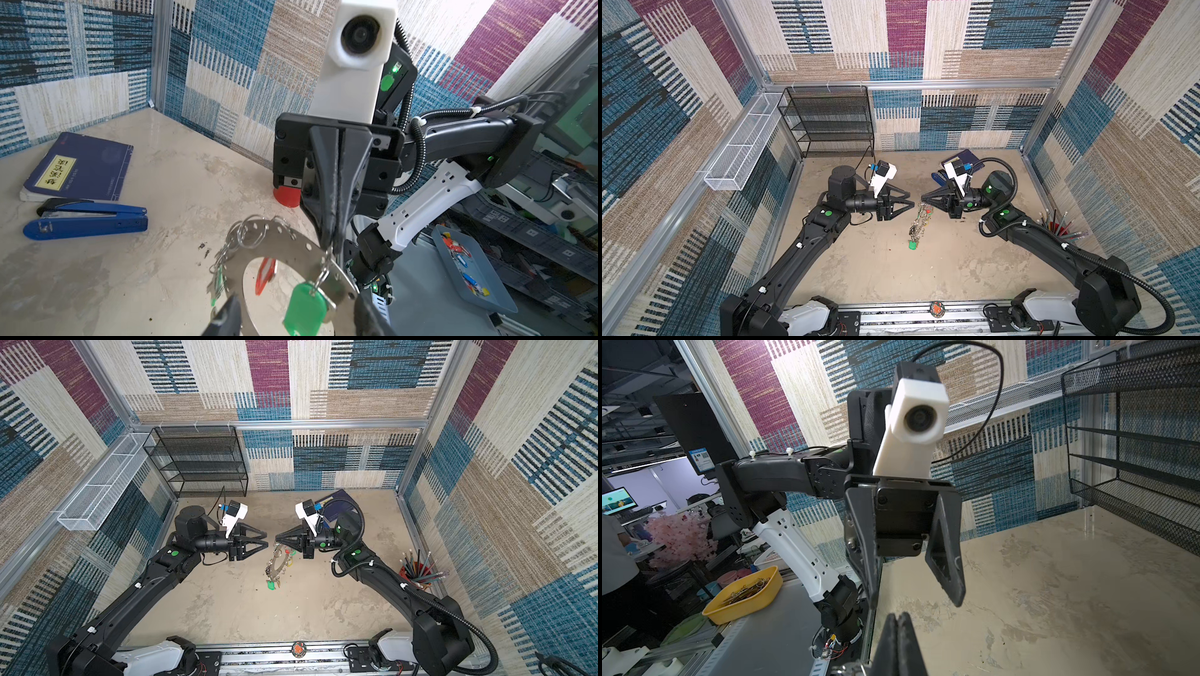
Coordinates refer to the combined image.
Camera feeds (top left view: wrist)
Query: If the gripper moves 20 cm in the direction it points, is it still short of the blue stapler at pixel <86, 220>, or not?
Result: Yep.
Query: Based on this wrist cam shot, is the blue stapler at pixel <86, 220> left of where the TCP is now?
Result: Yep.
